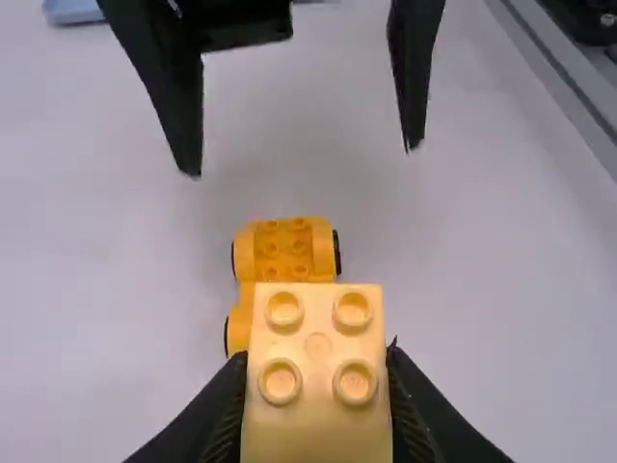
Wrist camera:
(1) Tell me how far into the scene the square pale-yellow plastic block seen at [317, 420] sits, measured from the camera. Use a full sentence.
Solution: Measured from the camera, the square pale-yellow plastic block seen at [317, 420] is 8.1 centimeters away.
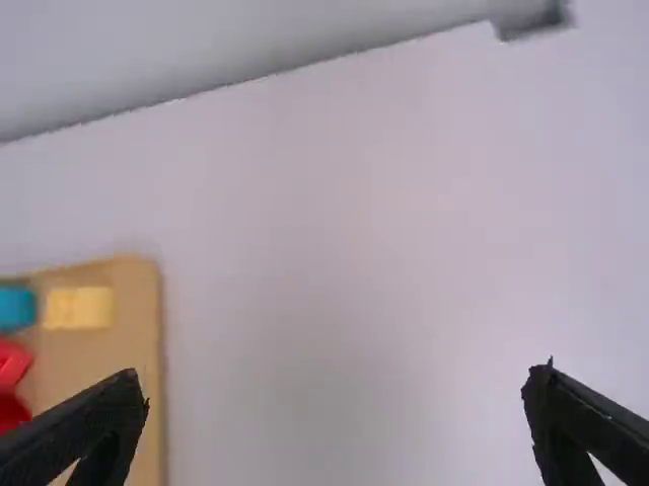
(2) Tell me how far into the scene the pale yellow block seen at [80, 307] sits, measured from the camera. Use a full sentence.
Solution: Measured from the camera, the pale yellow block seen at [80, 307] is 31.7 centimeters away.
